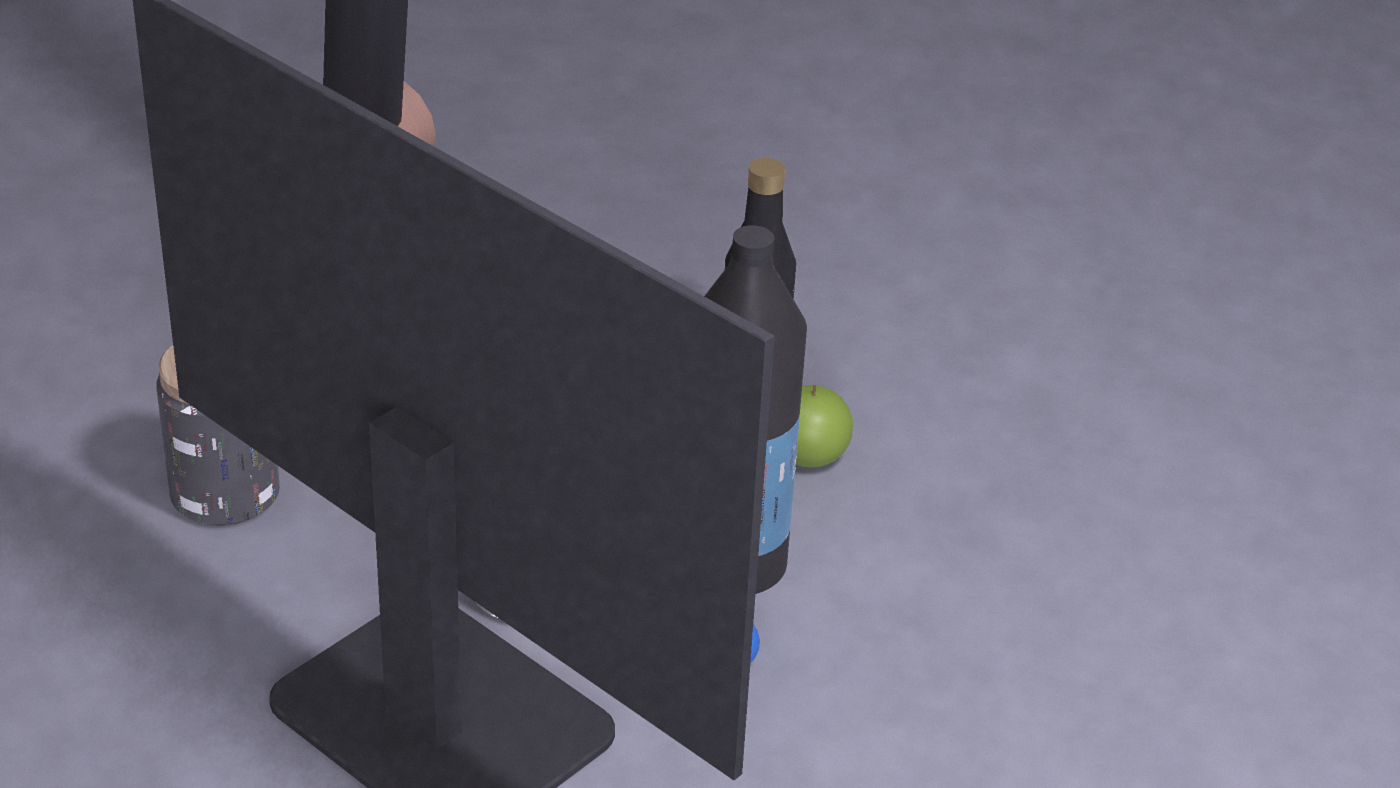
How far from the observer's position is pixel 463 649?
5.892 feet

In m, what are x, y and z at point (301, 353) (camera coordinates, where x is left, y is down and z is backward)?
(0.277, -0.028, -1.650)

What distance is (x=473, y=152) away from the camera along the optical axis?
237.5 cm

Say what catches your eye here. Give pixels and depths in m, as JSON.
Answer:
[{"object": "monitor", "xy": [461, 425], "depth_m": 1.550}]

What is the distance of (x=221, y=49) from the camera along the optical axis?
5.083 ft

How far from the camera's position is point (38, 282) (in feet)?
7.113

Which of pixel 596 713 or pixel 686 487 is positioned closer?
pixel 686 487

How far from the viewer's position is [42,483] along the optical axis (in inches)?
76.55

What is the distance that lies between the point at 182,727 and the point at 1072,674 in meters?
0.669

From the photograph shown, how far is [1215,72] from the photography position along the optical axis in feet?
8.415

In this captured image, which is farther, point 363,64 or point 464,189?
point 363,64

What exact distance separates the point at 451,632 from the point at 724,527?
331mm

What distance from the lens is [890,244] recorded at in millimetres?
2274

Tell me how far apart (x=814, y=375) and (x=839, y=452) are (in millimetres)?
143

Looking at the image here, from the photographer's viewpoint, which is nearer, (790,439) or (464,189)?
(464,189)

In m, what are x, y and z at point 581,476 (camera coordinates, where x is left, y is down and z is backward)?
(0.074, 0.051, -1.481)

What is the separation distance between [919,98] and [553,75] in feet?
1.267

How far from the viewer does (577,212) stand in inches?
90.41
